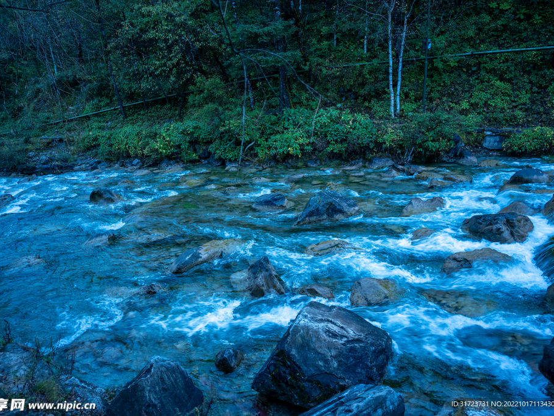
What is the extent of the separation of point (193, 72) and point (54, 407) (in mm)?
18424

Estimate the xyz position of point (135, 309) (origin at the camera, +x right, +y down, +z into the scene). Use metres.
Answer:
(-2.27, 1.62, 5.51)

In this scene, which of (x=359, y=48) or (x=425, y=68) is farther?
(x=359, y=48)

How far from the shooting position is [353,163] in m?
13.7

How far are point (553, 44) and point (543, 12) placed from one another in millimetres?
2516

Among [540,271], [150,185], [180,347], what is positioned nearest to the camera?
[180,347]

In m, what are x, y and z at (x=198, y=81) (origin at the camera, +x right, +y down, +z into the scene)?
(-3.70, -5.95, 16.17)

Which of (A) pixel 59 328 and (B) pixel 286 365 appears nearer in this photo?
(B) pixel 286 365

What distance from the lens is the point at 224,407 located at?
11.7ft

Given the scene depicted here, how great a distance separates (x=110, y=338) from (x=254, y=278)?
2301 mm

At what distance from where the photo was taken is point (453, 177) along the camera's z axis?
1110 cm

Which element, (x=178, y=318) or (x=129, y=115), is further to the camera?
(x=129, y=115)

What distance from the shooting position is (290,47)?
52.6 ft

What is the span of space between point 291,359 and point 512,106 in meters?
15.3

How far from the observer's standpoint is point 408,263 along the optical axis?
21.2ft

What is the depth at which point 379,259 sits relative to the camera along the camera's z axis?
661cm

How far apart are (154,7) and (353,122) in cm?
1031

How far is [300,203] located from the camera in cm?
1010

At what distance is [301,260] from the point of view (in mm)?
6748

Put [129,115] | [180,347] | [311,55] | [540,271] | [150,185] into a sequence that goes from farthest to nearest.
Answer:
[129,115], [311,55], [150,185], [540,271], [180,347]

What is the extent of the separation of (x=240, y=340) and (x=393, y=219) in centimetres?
524

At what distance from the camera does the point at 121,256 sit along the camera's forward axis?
732 cm

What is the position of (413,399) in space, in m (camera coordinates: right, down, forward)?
(1.42, 1.99, 3.58)
